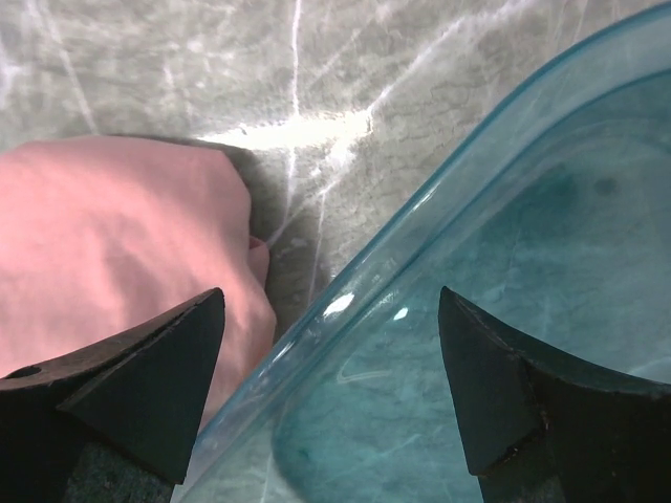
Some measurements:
Query: what is distance between the point at (100,78) and the point at (102,309)
Give it in millimeters. No need to be exact. Number only.
Result: 141
Query: what is distance between the point at (372,399) and the point at (396,86)
Give it in millimeters. No need to be exact. Number only.
Result: 175
Query: what is distance between the point at (432,258) and the point at (615,322)
Give it in millimeters. No need to be exact. Number only.
Result: 91
Query: From the camera's point of view, is the point at (100,78) or the point at (102,309) farther away?
Result: point at (100,78)
Query: What's the distance from my viewpoint to the point at (372,399) (millimeters)? No need to be exact. Number only.
Result: 246
Query: How far does the camera sit from the point at (615,322) (millimeters)? No need to be exact. Number only.
Result: 195
Query: Tell me the distance from the viewpoint to the point at (432,258). Give it in millimeters. No need to be exact. Number only.
Result: 211
